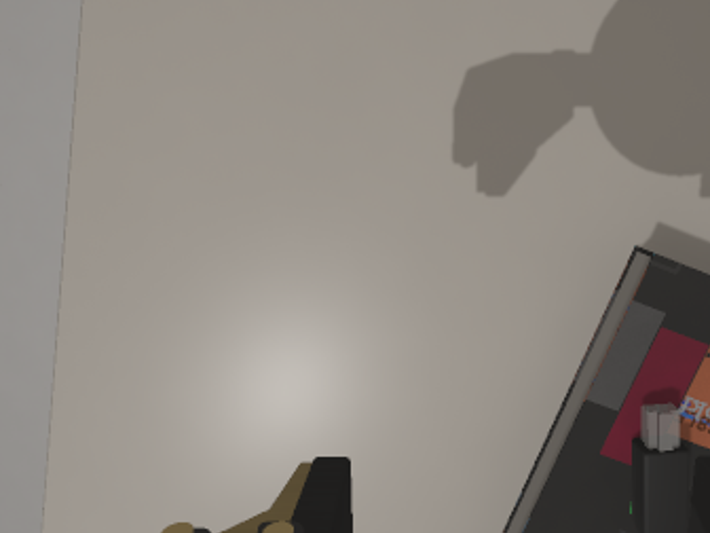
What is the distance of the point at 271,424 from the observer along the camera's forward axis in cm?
24.8

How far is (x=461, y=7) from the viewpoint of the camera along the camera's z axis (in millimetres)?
208

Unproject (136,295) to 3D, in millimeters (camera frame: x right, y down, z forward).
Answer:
(-89, 12, 246)

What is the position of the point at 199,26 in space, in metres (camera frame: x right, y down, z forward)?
(-0.057, -0.090, 0.223)

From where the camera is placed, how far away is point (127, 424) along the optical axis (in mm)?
257

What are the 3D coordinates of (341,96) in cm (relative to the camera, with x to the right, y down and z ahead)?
(-0.4, -6.5, 22.0)

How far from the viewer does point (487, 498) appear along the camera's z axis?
0.792 feet

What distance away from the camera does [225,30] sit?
0.222 metres

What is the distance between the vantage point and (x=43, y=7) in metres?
0.865

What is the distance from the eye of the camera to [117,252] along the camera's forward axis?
9.58 inches

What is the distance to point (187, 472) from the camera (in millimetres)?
258

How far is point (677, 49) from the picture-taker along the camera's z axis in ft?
0.653
